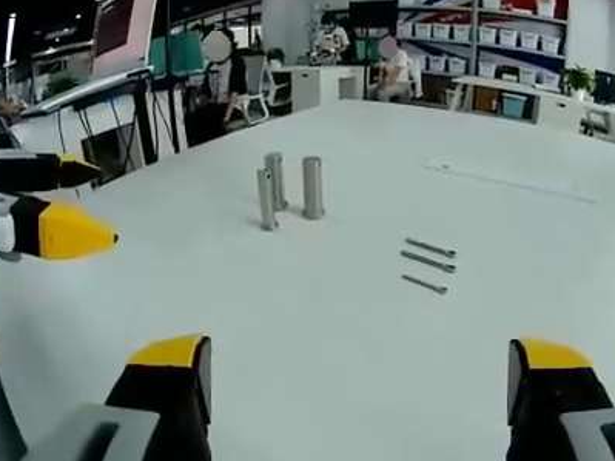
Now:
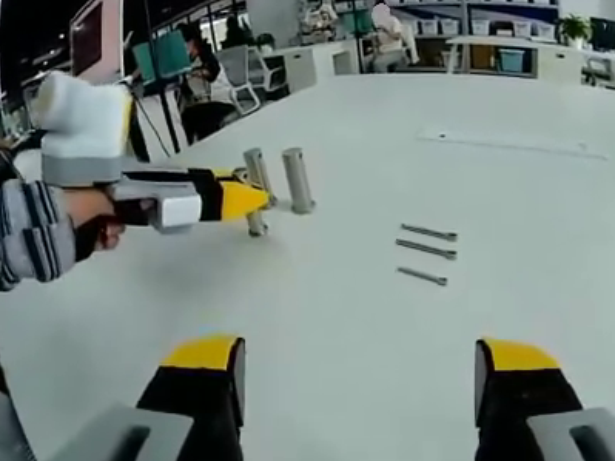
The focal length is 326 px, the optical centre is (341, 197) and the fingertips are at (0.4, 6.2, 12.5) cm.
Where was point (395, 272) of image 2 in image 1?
[398, 279]
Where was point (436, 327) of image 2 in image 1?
[436, 337]
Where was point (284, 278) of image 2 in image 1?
[292, 274]
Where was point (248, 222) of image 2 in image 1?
[262, 220]
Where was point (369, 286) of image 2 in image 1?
[371, 293]
